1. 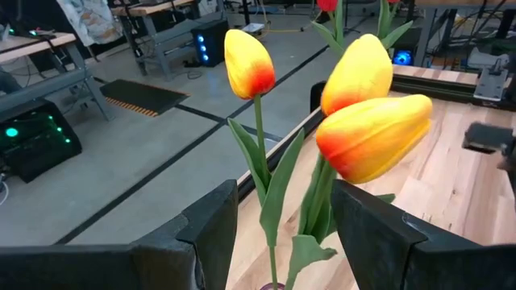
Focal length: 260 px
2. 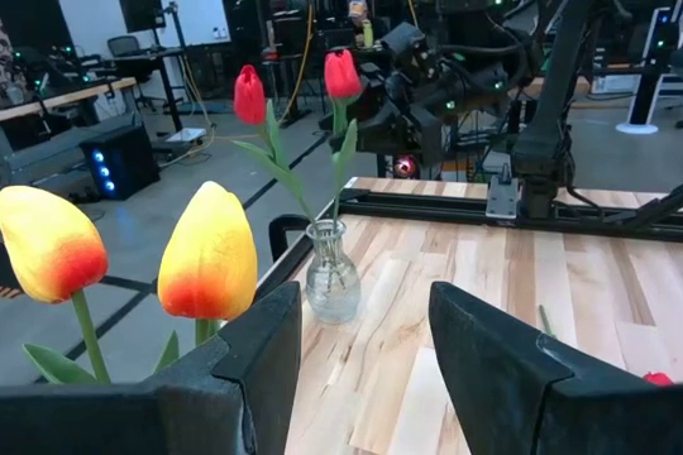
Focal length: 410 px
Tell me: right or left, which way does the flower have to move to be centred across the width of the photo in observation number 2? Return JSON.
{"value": "right"}

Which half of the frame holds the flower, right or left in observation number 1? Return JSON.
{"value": "right"}

